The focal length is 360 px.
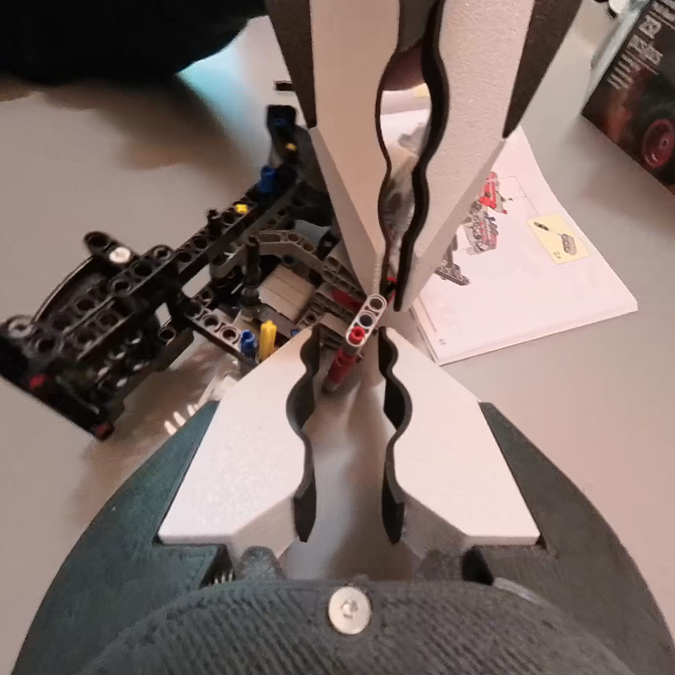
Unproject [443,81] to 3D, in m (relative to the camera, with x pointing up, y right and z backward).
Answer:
(0.075, 0.032, -0.110)

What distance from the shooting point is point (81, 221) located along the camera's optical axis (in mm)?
216

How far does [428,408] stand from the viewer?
0.294ft

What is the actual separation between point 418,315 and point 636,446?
121 mm

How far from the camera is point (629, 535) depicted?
0.141 metres

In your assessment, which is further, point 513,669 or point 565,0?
point 565,0

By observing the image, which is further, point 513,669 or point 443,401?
point 443,401

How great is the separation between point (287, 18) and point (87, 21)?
0.745ft

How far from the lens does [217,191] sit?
23.3 centimetres

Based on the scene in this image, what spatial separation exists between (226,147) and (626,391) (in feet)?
0.920

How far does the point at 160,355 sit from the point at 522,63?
15.0cm

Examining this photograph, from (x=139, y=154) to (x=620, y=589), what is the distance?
0.997ft

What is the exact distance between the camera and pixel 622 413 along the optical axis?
16.8cm

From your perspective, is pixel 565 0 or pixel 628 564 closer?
pixel 628 564

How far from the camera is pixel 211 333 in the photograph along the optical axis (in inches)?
5.31

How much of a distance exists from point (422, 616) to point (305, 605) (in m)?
0.016

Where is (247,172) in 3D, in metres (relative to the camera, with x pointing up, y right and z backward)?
(0.105, -0.058, -0.243)

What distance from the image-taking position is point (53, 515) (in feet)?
0.462

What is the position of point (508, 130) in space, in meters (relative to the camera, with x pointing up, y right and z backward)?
(0.063, 0.053, -0.113)

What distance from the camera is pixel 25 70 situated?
272 millimetres

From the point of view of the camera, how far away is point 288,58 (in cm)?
10.9
